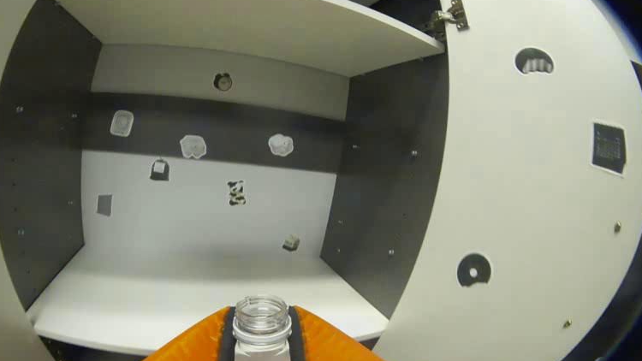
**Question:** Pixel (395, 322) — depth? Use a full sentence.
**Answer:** From where the picture was taken, pixel (395, 322) is about 315 millimetres away.

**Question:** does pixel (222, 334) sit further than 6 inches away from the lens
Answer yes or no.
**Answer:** No

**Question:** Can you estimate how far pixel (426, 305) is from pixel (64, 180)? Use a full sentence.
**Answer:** The distance from pixel (64, 180) to pixel (426, 305) is 530 millimetres.

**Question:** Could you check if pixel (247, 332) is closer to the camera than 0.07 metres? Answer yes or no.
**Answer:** No

